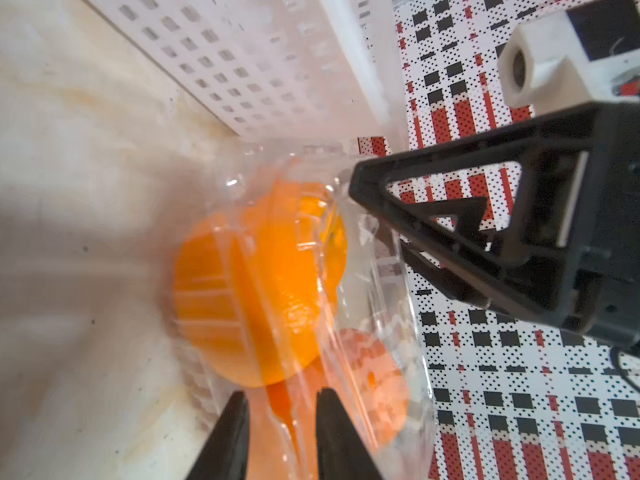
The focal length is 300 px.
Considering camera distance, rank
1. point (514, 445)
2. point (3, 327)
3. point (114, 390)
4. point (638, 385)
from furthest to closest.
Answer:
point (514, 445), point (638, 385), point (114, 390), point (3, 327)

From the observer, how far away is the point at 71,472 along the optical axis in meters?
0.094

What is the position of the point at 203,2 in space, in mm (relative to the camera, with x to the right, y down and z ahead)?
(-44, -84, 109)

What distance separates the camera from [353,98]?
14.6cm

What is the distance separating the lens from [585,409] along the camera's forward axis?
0.440 metres

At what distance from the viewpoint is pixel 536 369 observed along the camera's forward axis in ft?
1.515

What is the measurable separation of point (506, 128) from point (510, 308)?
0.060 meters

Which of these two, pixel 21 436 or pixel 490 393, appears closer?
pixel 21 436

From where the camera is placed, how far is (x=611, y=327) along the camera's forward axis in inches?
4.38

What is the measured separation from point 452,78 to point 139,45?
0.515 metres

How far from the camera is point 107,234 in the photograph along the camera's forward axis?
0.114 m

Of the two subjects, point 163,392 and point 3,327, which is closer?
point 3,327

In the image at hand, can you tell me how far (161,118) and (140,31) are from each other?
36 millimetres

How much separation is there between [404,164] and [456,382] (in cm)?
46.7

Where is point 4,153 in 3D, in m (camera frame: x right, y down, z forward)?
(-0.103, -0.027, 0.086)

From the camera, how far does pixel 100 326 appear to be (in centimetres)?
10.8

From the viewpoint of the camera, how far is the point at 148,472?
0.119 metres

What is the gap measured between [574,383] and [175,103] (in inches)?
21.84

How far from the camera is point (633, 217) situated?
102 mm

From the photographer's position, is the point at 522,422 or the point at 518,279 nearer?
the point at 518,279

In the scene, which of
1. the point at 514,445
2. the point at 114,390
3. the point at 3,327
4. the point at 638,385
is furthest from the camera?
the point at 514,445

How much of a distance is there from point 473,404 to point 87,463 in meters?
0.518

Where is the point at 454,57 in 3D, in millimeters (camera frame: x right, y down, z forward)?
(214, -279, 523)
